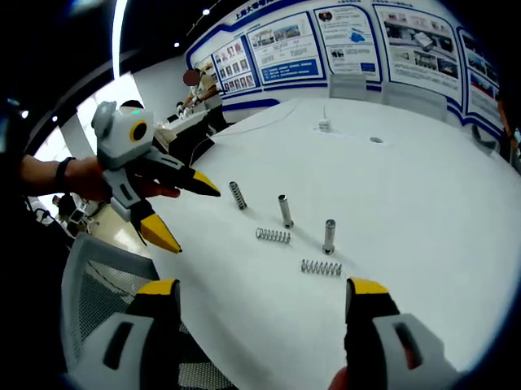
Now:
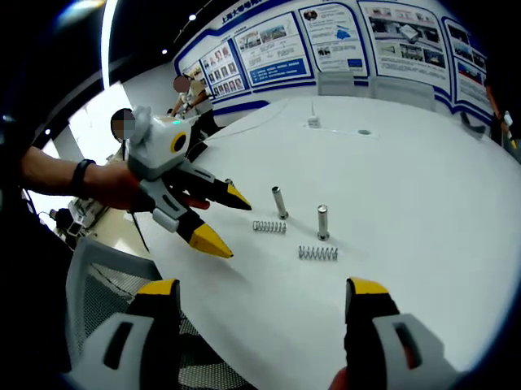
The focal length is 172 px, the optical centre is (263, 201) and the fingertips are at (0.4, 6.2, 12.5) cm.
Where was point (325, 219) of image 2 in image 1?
[332, 233]
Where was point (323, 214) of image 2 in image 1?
[331, 229]
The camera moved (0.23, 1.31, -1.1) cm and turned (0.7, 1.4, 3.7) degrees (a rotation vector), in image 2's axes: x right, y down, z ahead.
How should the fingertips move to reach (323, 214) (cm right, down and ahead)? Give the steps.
In image 1: (331, 229)
Lens distortion: small
Corrected for the turn = (331, 229) rotated by (-0.7, -1.4, -3.7) degrees = (328, 227)
Shift in y = 227 − 214 = 13 px
Pixels from centre = 227 − 201 = 26 px
Depth = (focal length × move down − pixels from centre × move ahead) / shift = (172 × 1.31 − 26 × (-1.1)) / 13 = (225.32 − (-28.6)) / 13 = 253.92 / 13 = 19.5 cm
Right of the camera ≈ 7.1 cm
Down from the camera ≈ 1.6 cm
From the fingertips = (right, down, depth) − fingertips = (7.1, 1.6, 19.5) − (0.4, 6.2, 12.5) = (6.7, -4.6, 7.0) cm
Between the fingers? no
